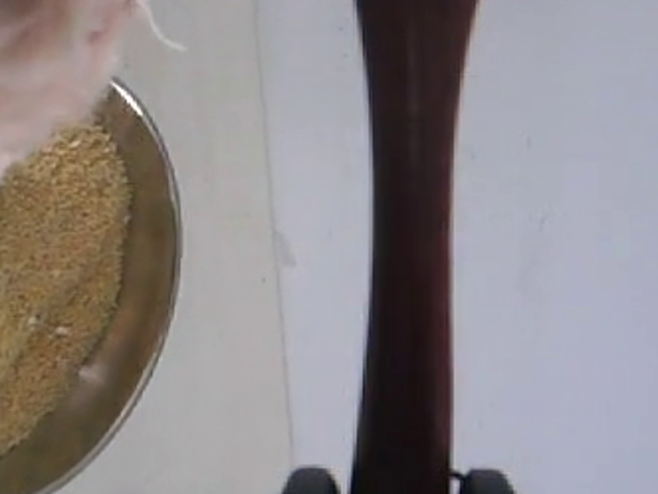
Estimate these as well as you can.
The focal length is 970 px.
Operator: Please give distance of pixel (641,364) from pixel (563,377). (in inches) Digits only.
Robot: 1.7
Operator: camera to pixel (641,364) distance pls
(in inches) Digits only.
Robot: 18.8
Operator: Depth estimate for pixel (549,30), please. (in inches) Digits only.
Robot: 17.2
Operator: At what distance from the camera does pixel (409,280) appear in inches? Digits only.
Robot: 3.9
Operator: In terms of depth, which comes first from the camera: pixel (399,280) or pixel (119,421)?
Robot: pixel (399,280)
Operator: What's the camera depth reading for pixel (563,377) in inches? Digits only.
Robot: 19.8
